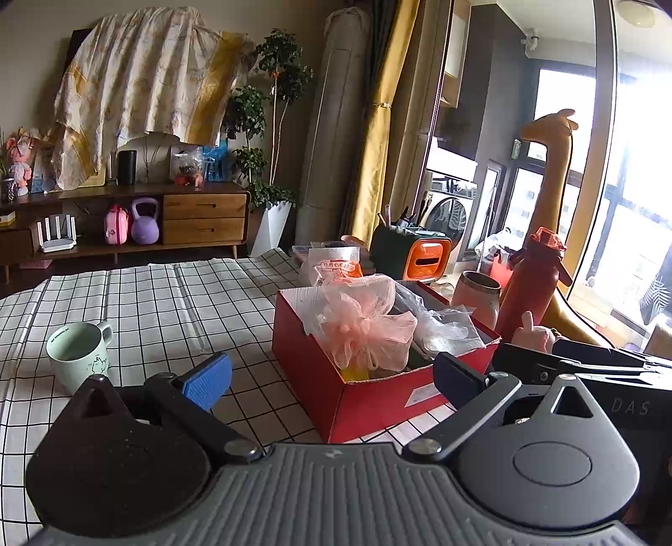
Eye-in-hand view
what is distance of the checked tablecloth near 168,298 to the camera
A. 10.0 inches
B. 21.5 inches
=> B
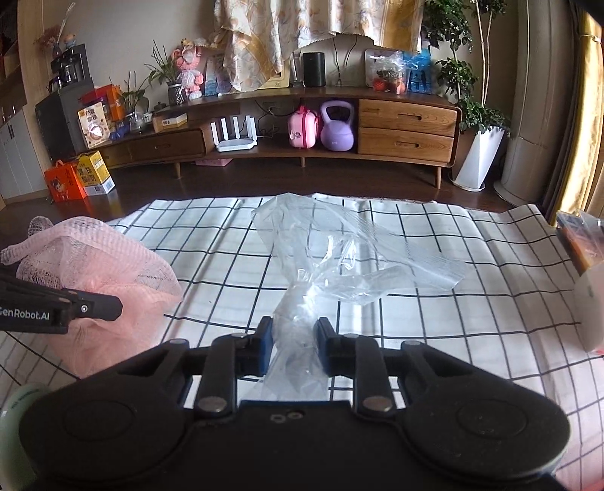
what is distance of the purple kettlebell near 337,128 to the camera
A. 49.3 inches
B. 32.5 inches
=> A
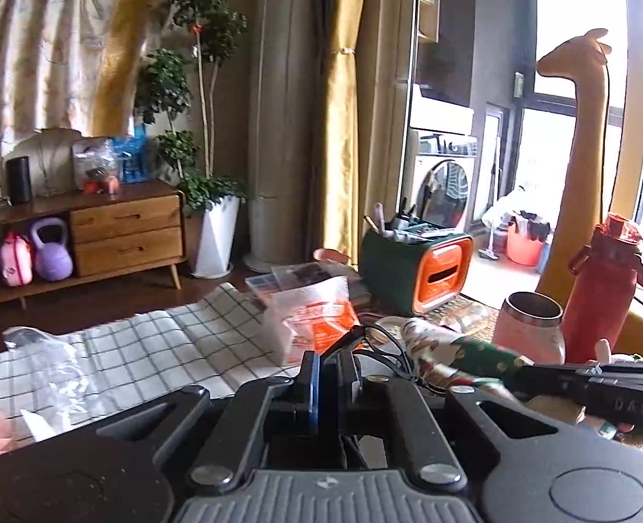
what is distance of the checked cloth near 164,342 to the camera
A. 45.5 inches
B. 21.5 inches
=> B
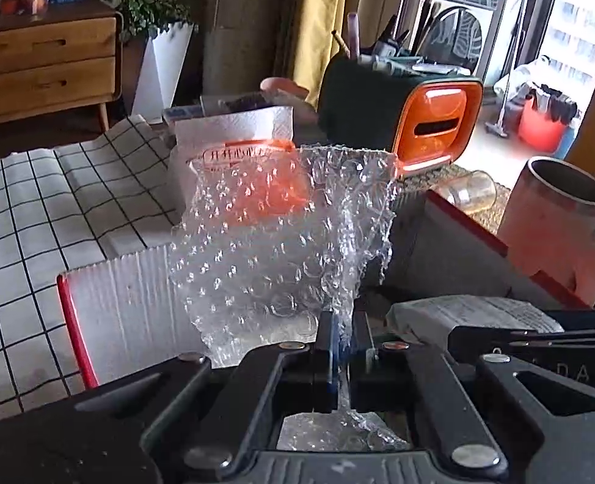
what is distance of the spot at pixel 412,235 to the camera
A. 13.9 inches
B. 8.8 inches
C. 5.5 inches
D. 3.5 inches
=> A
